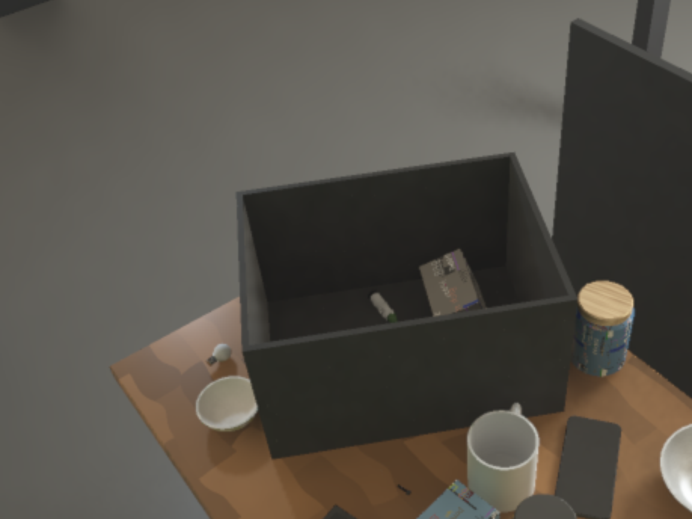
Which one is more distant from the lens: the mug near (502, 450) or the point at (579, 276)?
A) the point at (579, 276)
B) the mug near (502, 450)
A
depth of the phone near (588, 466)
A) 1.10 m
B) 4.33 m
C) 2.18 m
A
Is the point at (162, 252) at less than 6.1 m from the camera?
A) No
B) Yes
B
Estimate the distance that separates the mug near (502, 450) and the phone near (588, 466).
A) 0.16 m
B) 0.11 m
B
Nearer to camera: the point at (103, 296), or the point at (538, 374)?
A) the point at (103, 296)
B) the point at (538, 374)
B
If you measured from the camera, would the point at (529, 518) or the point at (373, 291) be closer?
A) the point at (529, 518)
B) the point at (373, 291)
A
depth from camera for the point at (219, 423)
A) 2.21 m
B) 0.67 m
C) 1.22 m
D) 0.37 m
C
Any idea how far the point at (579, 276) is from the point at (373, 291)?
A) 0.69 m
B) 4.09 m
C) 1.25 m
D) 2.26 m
A
